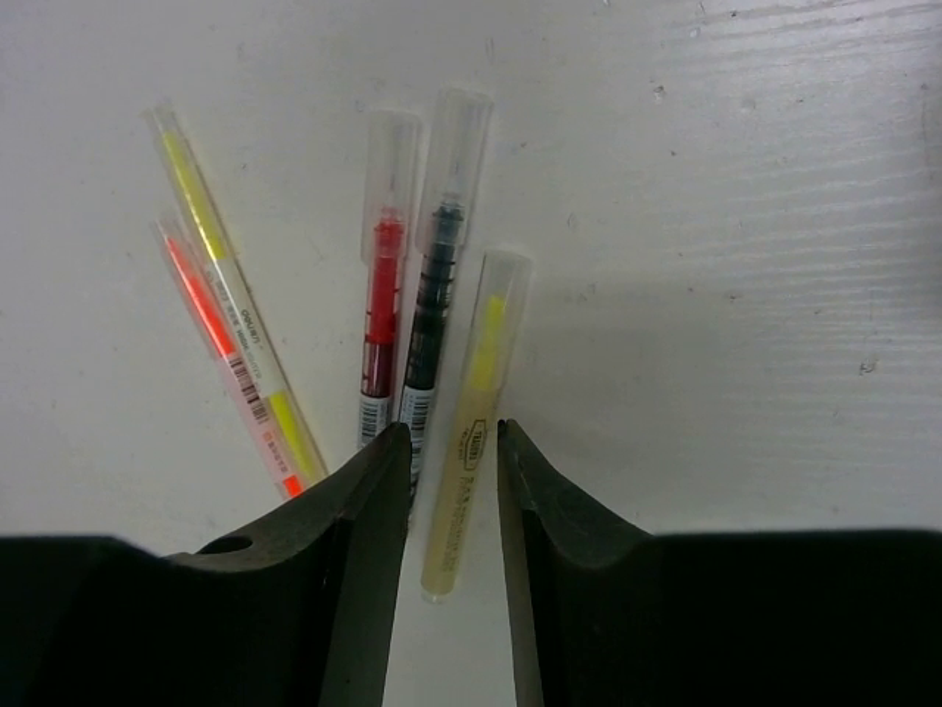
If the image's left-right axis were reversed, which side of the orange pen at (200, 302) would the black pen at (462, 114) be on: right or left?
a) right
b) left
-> b
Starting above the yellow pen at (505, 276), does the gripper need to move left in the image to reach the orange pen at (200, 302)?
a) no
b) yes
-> b
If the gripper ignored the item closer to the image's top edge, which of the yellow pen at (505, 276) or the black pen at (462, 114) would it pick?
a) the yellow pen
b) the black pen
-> a
